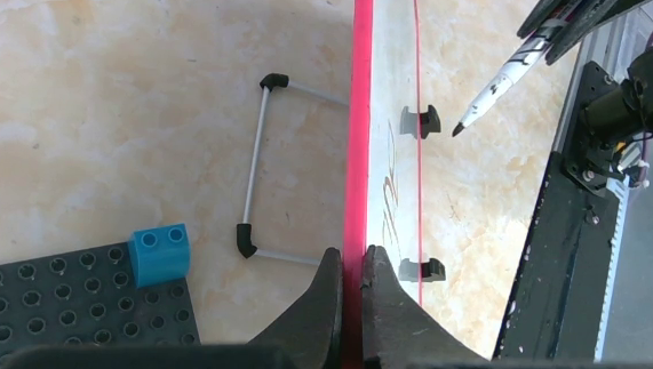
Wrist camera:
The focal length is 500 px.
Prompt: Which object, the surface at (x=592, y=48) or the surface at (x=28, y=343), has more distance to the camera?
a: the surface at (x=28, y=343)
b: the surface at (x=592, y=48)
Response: b

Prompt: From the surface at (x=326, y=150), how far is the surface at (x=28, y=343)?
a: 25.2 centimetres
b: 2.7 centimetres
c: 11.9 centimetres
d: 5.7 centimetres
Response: a

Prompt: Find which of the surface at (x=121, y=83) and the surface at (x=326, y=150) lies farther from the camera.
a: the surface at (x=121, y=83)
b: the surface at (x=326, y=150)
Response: b

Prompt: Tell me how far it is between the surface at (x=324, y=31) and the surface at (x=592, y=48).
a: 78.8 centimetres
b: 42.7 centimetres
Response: b

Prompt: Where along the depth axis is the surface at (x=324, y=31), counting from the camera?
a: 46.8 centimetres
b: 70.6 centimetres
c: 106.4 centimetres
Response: a

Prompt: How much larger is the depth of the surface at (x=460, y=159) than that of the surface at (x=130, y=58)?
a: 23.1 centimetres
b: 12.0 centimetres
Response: b

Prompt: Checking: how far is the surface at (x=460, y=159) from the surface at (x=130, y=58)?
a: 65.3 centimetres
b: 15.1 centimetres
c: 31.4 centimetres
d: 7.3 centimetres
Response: c

